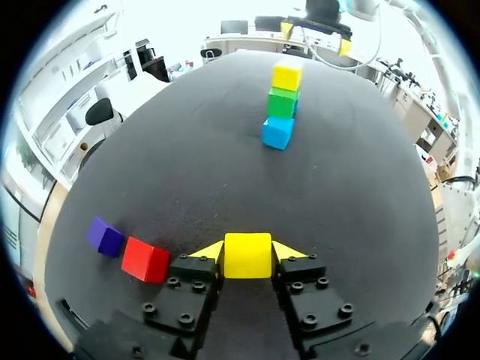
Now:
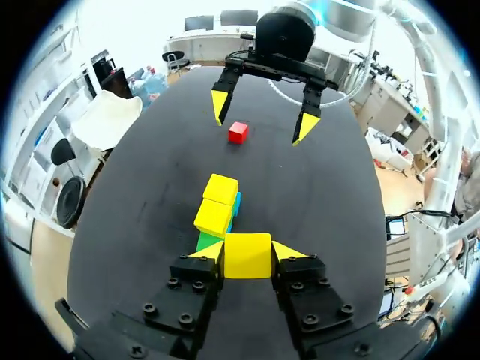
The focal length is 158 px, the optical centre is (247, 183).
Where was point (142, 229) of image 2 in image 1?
[193, 119]
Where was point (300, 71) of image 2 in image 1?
[335, 25]
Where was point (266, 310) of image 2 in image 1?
[337, 200]
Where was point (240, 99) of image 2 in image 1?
hidden
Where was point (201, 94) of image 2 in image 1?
[251, 61]
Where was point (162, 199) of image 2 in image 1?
[220, 102]
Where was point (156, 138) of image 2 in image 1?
[214, 77]
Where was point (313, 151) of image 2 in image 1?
[350, 99]
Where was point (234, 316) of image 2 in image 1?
[297, 203]
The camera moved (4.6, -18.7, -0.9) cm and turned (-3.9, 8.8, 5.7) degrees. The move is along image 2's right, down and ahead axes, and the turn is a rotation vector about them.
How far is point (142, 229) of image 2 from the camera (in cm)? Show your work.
Match in image 1: (193, 119)
Lens distortion: too large to triangulate
Estimated depth ≈ 21.8 cm
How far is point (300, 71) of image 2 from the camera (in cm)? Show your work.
Match in image 1: (335, 25)
Lens distortion: too large to triangulate
Estimated depth ≈ 15.5 cm
